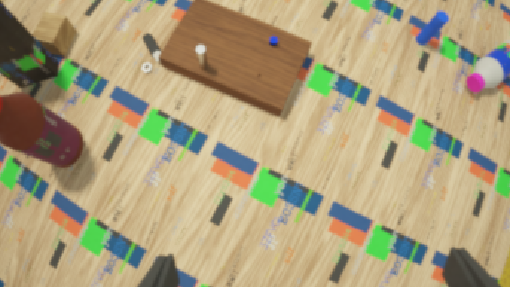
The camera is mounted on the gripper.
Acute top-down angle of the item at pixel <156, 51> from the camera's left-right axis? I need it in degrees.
57°
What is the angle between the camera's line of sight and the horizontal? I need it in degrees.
77°
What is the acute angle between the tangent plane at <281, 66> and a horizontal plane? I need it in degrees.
0°
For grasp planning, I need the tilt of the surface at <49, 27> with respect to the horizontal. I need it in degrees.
1°
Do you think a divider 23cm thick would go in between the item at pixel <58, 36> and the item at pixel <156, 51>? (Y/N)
N
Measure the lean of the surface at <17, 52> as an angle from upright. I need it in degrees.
0°
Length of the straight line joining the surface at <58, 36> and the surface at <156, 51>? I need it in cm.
16cm
